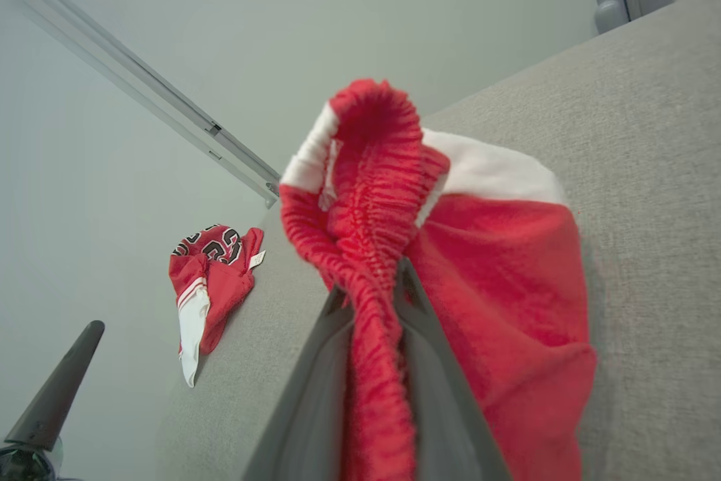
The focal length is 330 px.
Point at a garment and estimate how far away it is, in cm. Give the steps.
Position in the image: (211, 278)
Edge pixels: (189, 385), (220, 225)
Size in pixels = sqrt((220 - 189)^2 + (385 - 225)^2) = 163 px
True size ≈ 24.9 cm
Distance from the camera = focal length * true size / size in pixels = 330 * 24.9 / 163 = 50.4 cm
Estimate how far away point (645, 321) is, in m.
0.15
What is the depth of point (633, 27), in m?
0.27
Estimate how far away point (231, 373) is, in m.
0.37
